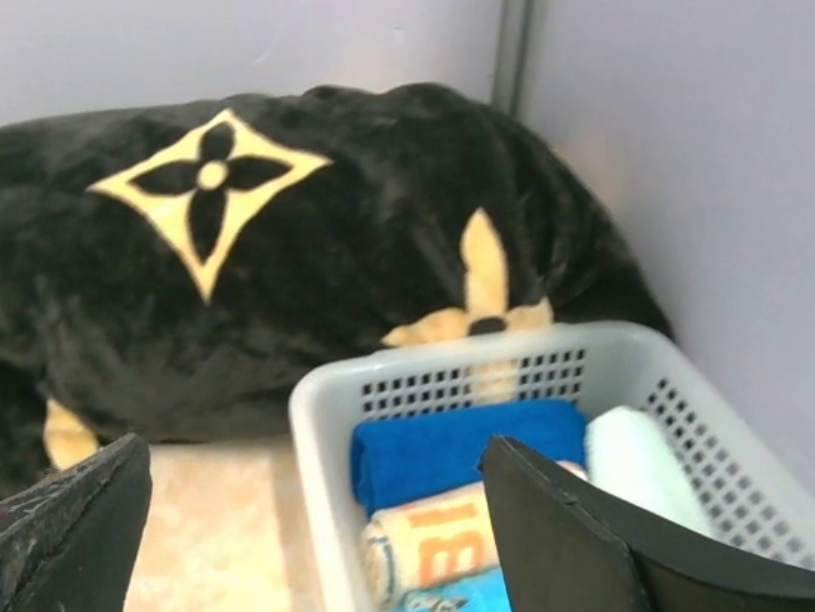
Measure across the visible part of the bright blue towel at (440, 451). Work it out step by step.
True size ≈ 16.3 cm
Edge pixels: (351, 472), (584, 420)
Size in pixels = sqrt((584 - 351)^2 + (472 - 420)^2) = 239 px
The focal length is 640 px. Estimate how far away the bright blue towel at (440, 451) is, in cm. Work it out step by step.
Depth = focal length * true size / size in pixels = 640 * 16.3 / 239 = 43.6 cm
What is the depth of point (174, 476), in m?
0.496
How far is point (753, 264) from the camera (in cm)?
37.0
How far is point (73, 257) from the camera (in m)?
0.410
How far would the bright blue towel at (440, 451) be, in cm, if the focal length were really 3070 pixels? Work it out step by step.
Depth = focal length * true size / size in pixels = 3070 * 16.3 / 239 = 209.4 cm
